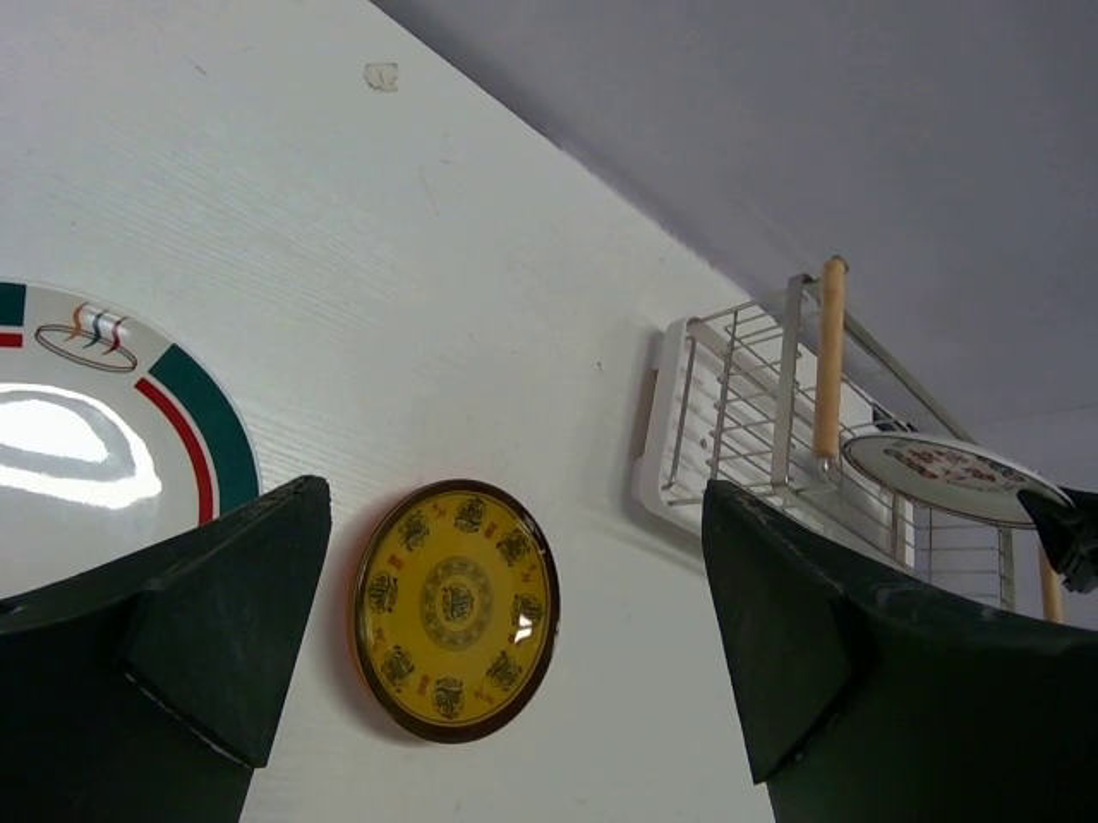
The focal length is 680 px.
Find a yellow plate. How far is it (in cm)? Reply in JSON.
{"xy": [455, 604], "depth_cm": 41.0}
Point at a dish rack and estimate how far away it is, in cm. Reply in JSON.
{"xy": [699, 444], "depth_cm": 58.2}
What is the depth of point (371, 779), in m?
0.374
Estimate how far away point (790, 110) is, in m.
0.515
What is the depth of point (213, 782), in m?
0.099
